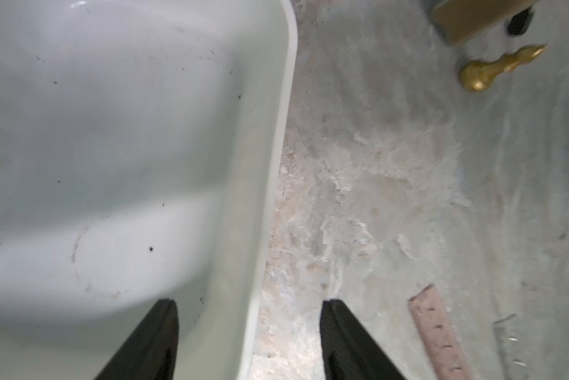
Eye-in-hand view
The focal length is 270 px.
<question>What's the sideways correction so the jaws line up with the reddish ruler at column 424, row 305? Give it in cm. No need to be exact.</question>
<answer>right: 15</answer>
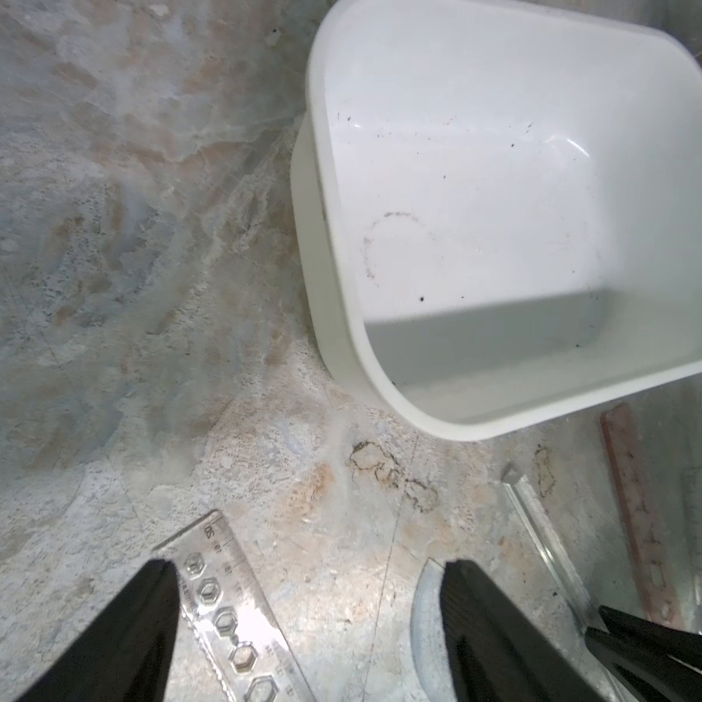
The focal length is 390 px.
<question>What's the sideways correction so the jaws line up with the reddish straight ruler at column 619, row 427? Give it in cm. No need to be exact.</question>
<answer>right: 21</answer>
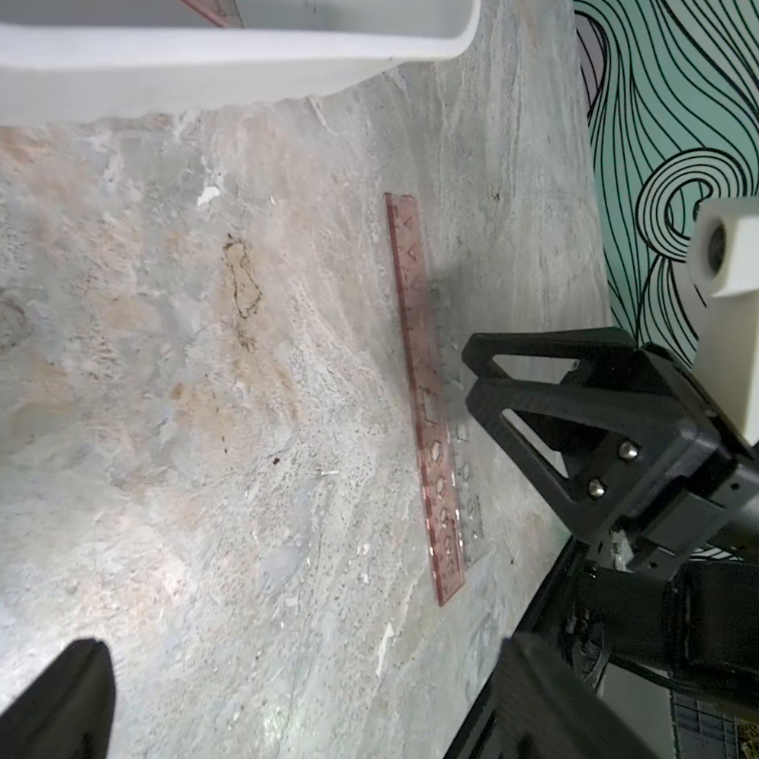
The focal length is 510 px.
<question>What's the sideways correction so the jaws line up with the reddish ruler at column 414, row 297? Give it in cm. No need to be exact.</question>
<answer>right: 6</answer>
